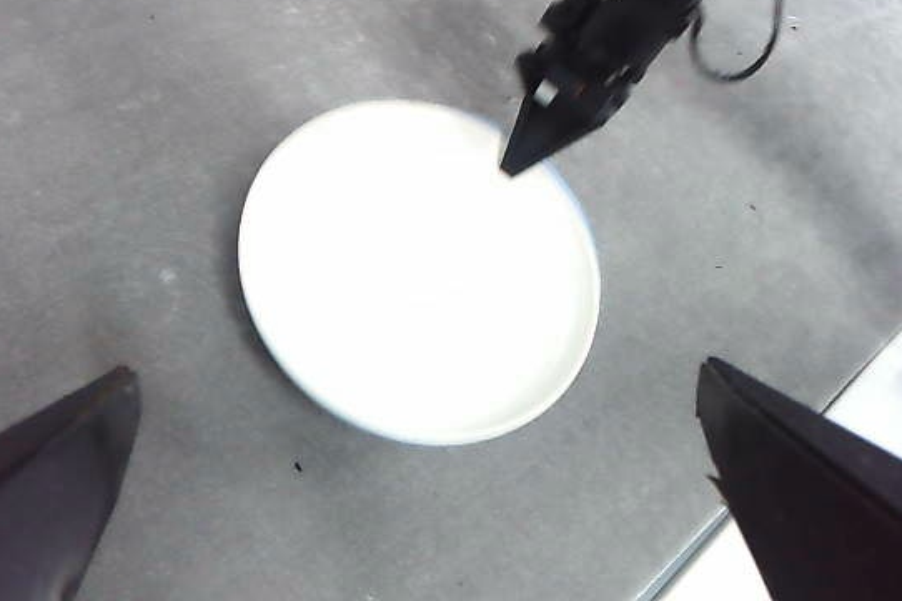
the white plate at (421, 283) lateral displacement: 0.1cm left
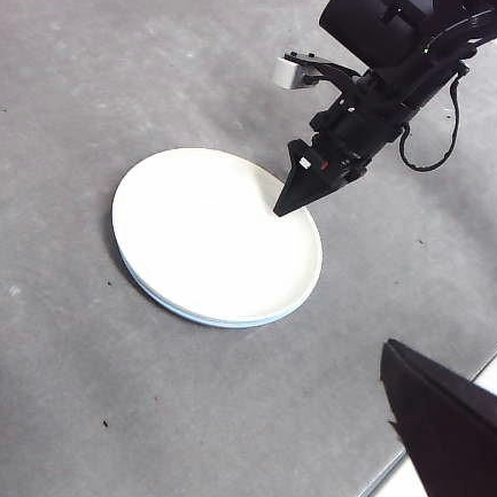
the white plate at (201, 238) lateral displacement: 0.9cm right
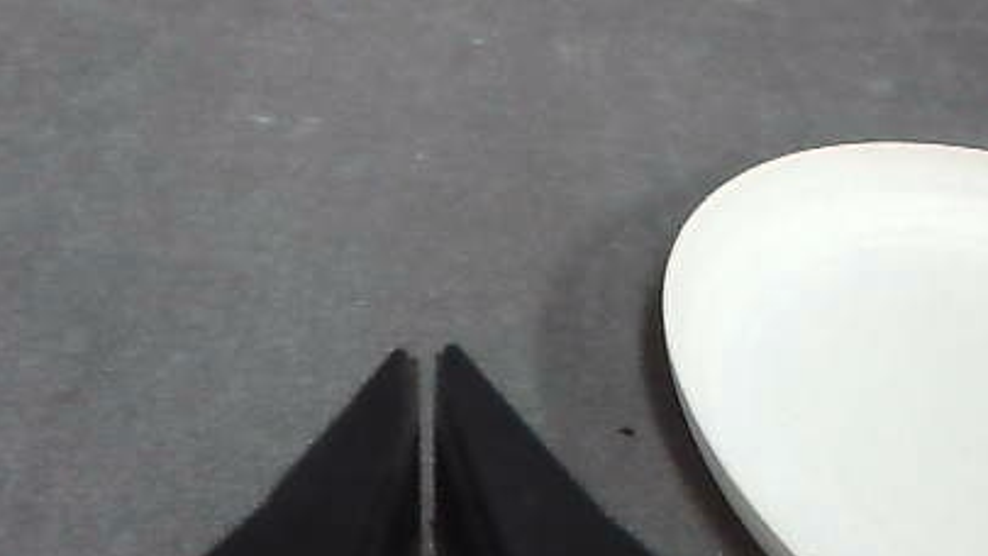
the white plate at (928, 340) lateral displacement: 14.0cm right
